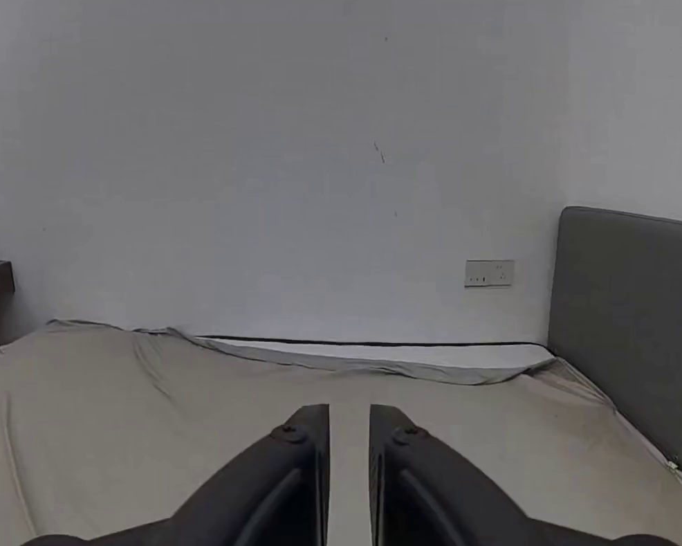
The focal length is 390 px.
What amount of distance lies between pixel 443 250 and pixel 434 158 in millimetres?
309

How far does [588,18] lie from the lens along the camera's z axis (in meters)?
0.981

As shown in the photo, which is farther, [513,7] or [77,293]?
[77,293]

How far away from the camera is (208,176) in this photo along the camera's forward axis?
1.280 meters

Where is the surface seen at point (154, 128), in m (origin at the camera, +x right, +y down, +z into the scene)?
(-0.673, -0.510, 1.249)

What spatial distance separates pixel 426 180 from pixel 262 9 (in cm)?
82.5

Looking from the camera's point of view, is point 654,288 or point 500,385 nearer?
point 654,288

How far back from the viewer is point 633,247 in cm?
81.3

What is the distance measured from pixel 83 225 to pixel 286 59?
1006mm

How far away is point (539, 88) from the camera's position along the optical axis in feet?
3.713

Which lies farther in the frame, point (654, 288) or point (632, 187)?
point (632, 187)

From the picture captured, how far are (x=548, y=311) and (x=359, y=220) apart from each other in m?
0.773

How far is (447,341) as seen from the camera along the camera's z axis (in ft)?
4.497

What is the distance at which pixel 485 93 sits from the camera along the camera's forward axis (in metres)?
1.157

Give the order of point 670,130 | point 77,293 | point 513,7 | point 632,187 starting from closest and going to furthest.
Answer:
1. point 670,130
2. point 632,187
3. point 513,7
4. point 77,293

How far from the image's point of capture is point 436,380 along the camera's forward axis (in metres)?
1.105

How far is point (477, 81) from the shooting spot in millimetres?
1150

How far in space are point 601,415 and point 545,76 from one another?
1.083m

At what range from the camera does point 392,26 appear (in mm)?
1128

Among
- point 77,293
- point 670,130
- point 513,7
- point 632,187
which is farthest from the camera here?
point 77,293

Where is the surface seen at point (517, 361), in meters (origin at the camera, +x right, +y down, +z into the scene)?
(0.578, 0.298, 1.198)

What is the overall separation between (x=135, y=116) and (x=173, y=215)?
0.402 metres

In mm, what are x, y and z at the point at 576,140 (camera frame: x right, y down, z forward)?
(804, -440, 1134)
